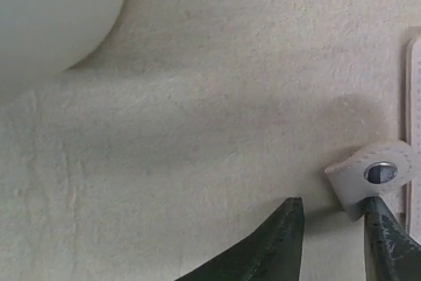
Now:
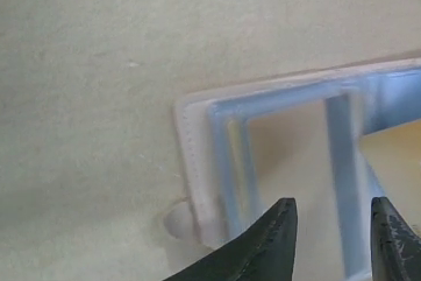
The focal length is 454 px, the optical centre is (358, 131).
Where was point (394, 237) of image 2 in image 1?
on the gripper
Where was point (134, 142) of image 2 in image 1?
[341, 87]
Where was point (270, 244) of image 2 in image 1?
on the gripper
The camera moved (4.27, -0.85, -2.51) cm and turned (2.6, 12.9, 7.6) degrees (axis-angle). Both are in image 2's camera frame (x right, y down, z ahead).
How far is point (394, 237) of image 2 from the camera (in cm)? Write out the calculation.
In image 1: it moves with the camera, so can't triangulate
Depth by eye ≈ 10.7 cm
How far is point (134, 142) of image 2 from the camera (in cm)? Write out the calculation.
In image 1: (341, 87)
Lens distortion: small
Without the rotation = (341, 87) rotated by (-2.6, -12.9, -7.6) degrees = (232, 116)
Disparity in x = 232 − 134 = 98 px
Pixels from centre = 232 − 358 = -126 px
Depth = (focal length × move right − pixels from centre × move ahead) ÷ disparity = (454 × 4.27 − (-126) × (-2.51)) ÷ 98 = (1938.58 − 316.26) ÷ 98 = 1622.32 ÷ 98 = 16.6 cm
